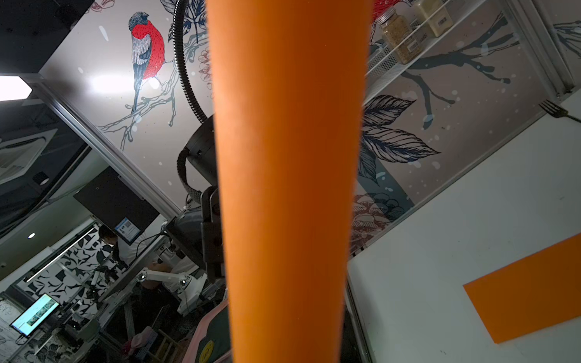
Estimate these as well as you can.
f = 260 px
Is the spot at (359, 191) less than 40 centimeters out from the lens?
Nope.

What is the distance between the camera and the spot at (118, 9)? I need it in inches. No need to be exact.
Roughly 24 inches.

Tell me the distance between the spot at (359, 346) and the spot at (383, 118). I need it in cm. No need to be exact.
The distance is about 73 centimeters.

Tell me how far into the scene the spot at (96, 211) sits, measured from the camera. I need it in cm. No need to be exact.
About 83 centimeters.

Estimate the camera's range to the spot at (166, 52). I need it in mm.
I'd estimate 659 millimeters.

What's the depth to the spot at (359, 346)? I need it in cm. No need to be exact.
Its depth is about 8 centimeters.

